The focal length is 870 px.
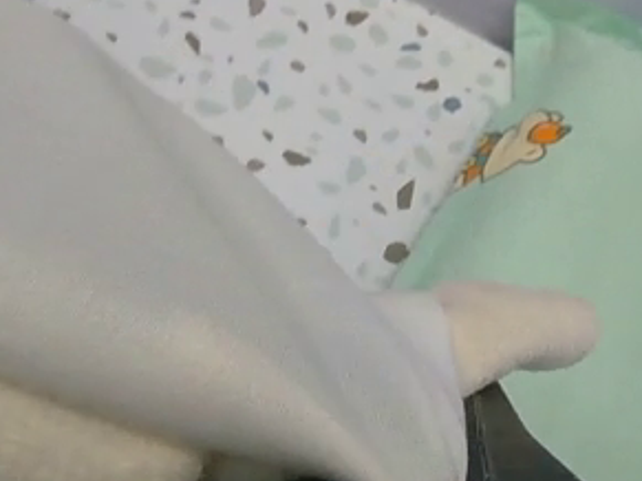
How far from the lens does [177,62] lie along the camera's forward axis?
1.959ft

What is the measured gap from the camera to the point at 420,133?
627 millimetres

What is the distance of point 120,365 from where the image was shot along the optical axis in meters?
0.098

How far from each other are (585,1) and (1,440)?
0.633m

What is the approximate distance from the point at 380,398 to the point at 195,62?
518 millimetres

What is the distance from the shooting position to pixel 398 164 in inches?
24.06

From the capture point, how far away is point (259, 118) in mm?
596

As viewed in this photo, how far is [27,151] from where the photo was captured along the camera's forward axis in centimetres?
11.6

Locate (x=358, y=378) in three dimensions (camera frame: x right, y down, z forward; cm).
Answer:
(0.5, 1.8, 11.1)

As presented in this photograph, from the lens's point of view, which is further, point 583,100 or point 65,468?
point 583,100

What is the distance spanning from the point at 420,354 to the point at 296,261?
22 mm

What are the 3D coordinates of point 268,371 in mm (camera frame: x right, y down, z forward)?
(-6, 15, 101)

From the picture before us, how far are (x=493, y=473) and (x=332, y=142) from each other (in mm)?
522

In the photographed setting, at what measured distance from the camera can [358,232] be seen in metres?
0.581

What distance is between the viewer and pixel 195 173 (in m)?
0.127

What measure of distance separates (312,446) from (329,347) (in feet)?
0.059

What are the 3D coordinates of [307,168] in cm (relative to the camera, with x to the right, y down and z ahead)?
(-0.7, -4.7, 59.0)

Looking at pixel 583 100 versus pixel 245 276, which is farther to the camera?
pixel 583 100

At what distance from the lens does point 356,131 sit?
61.3 centimetres
